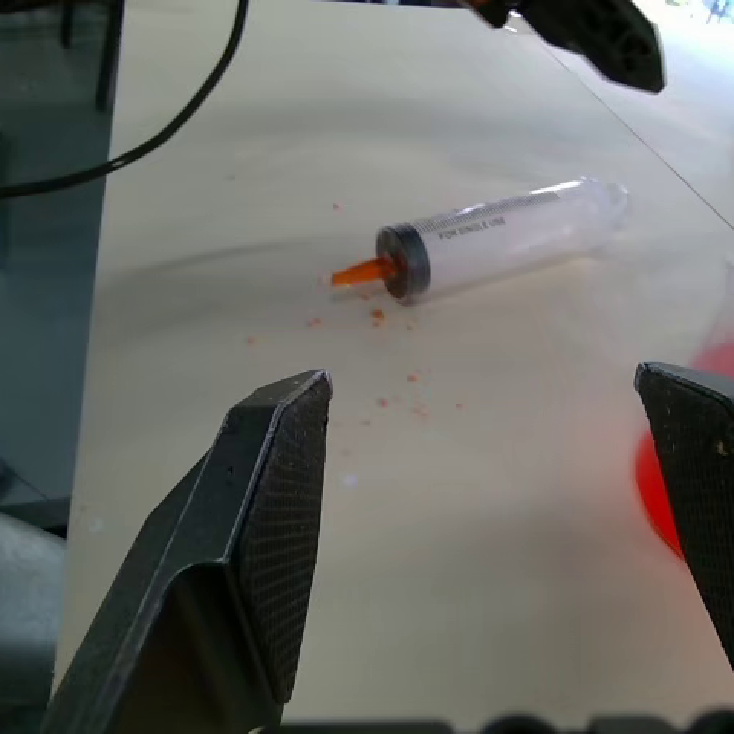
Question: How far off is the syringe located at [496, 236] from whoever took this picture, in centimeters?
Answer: 31.2cm

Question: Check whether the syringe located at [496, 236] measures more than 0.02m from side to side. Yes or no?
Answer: yes

